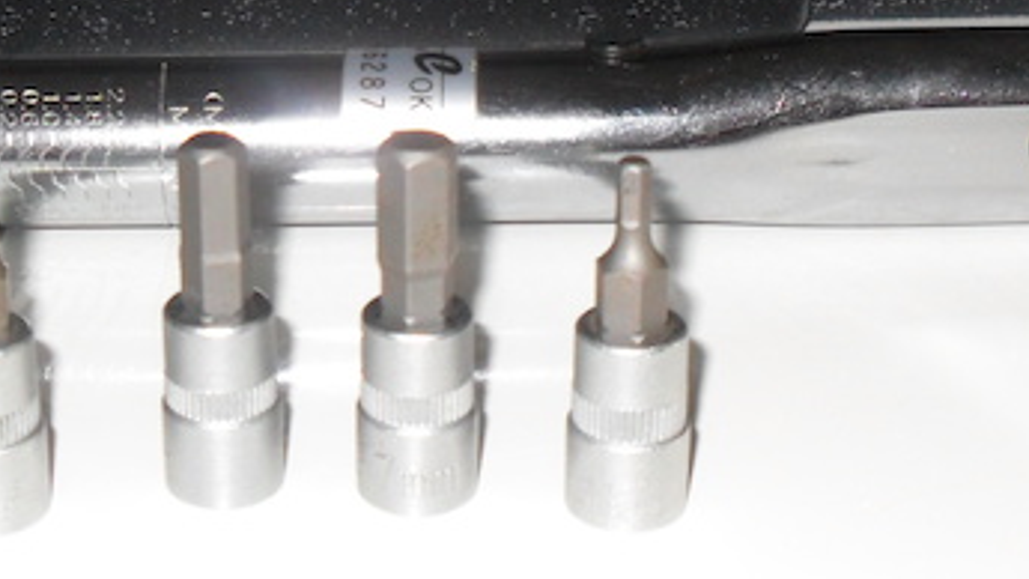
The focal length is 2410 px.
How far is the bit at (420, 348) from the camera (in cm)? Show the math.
Edges: (420, 133), (420, 518)
Actual span ≈ 3.8 cm
Span in pixels = 518 - 133 = 385 px
Distance from the camera = focal length · actual span / span in pixels = 2410 · 3.8 / 385 = 23.8 cm
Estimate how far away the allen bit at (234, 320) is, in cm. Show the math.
Edges: (227, 136), (225, 509)
Actual span ≈ 3.7 cm
Span in pixels = √((227 - 225)² + (509 - 136)²) = 373 px
Distance from the camera = focal length · actual span / span in pixels = 2410 · 3.7 / 373 = 23.9 cm
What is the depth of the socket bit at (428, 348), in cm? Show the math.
Edges: (421, 133), (421, 518)
Actual span ≈ 3.8 cm
Span in pixels = 518 - 133 = 385 px
Distance from the camera = focal length · actual span / span in pixels = 2410 · 3.8 / 385 = 23.8 cm
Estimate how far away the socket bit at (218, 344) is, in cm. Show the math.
Edges: (227, 136), (225, 509)
Actual span ≈ 3.7 cm
Span in pixels = √((227 - 225)² + (509 - 136)²) = 373 px
Distance from the camera = focal length · actual span / span in pixels = 2410 · 3.7 / 373 = 23.9 cm
